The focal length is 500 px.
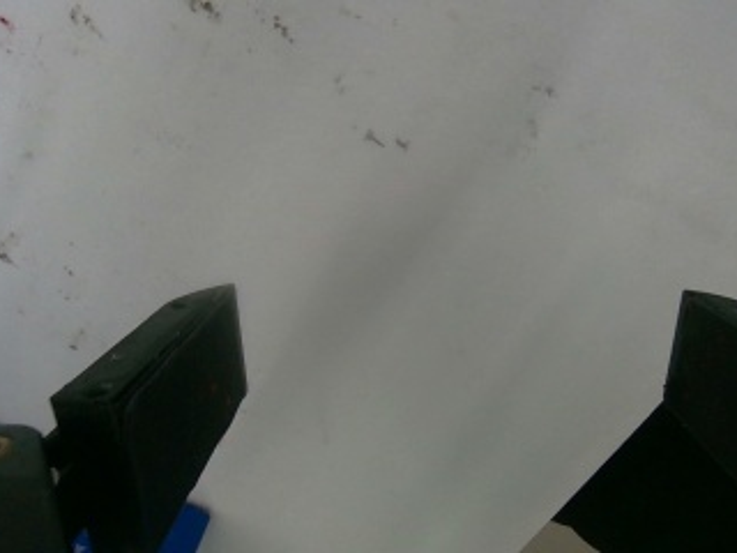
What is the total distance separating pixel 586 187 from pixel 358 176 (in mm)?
94

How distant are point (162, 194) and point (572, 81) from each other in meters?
0.162

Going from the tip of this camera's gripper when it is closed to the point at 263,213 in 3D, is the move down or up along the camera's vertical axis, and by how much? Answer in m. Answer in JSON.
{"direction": "up", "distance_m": 0.032}

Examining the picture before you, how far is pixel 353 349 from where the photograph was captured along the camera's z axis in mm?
220

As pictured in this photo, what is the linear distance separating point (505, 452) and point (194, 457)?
199mm

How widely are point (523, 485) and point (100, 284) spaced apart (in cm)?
21.8

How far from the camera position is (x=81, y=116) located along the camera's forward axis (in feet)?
0.598

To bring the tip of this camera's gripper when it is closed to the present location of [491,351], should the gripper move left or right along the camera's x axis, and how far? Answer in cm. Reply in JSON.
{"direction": "right", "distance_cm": 3.9}

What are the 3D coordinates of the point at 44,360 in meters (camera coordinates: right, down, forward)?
(-0.132, 0.034, 0.213)

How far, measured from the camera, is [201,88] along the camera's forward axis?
18.1 centimetres

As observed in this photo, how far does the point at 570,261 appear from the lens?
0.212m

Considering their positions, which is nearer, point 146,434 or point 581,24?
point 146,434

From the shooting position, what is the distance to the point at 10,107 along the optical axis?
0.180m

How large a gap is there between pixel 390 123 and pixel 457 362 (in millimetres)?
109

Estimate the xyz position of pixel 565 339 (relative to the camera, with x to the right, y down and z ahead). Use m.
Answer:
(0.091, 0.029, 0.225)

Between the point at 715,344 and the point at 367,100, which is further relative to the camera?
the point at 367,100

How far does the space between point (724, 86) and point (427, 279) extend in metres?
0.143

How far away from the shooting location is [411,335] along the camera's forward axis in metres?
0.219

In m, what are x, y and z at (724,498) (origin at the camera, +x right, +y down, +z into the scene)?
(0.268, 0.168, 0.356)

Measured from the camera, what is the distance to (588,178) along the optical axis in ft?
0.656

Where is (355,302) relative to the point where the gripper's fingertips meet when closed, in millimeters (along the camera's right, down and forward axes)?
(-23, 3, 100)

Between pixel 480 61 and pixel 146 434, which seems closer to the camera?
pixel 146 434

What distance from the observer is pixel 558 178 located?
19.9cm

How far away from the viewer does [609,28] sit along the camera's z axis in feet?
0.592

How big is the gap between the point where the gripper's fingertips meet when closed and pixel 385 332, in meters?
0.108
